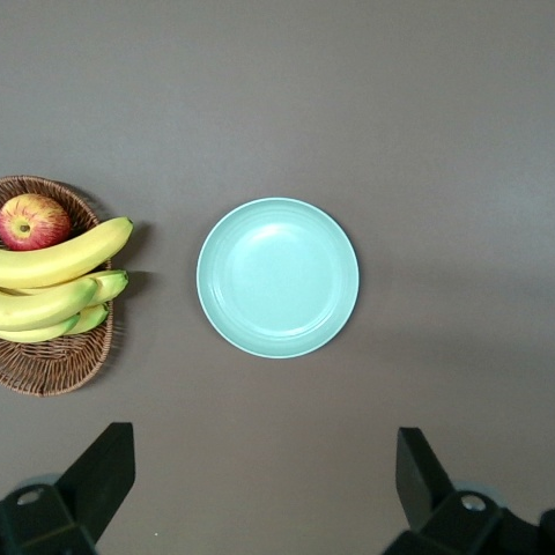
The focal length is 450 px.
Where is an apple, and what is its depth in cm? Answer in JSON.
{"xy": [31, 222], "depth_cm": 50.4}
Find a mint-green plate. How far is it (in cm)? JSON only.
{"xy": [279, 272], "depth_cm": 56.8}
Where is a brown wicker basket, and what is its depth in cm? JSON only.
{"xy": [54, 367], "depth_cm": 59.4}
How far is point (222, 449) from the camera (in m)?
0.614
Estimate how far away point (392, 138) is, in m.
0.539
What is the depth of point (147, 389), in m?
0.606
